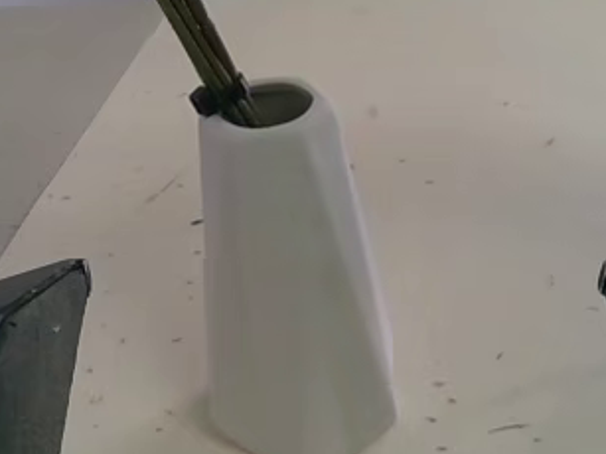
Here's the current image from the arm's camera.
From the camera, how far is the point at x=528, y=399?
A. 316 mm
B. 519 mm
A.
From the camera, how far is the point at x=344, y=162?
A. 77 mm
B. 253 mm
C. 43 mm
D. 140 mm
B.
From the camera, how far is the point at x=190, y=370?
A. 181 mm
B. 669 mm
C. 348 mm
C.
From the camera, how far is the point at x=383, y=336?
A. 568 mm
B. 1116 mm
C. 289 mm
C.
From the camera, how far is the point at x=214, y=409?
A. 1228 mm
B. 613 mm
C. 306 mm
C.
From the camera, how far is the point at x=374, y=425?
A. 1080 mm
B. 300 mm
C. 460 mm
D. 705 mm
B.
